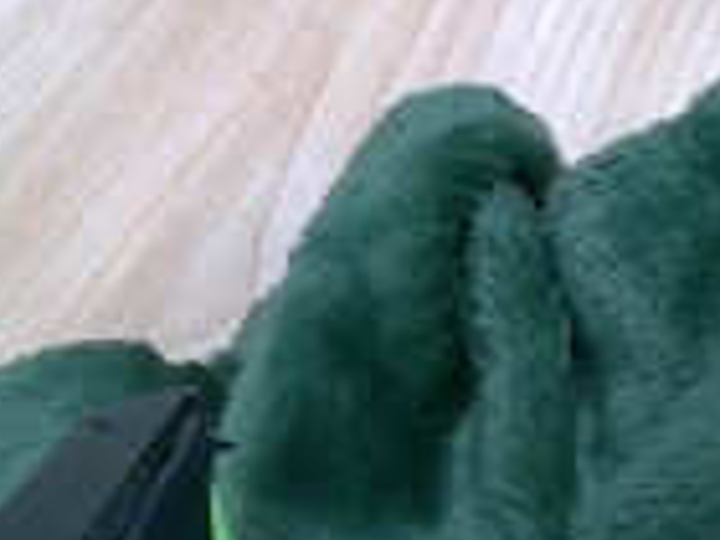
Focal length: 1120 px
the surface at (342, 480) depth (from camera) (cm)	10
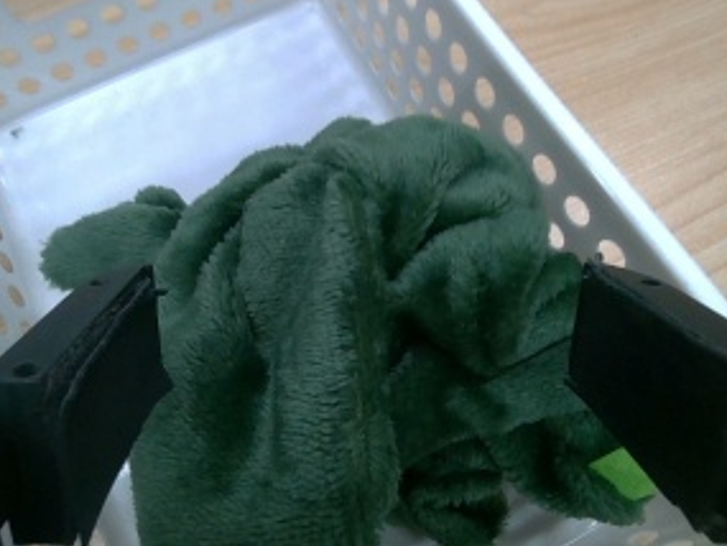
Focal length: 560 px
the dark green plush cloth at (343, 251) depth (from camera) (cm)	11
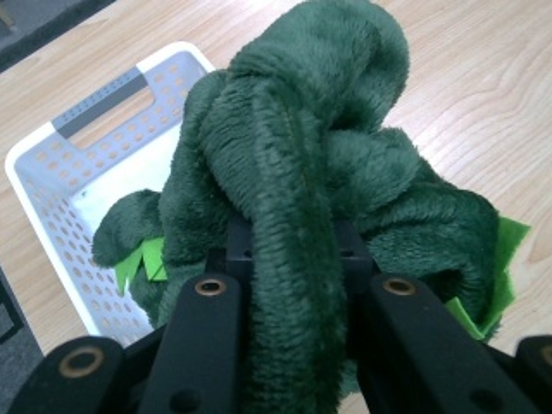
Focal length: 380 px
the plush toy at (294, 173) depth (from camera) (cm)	8
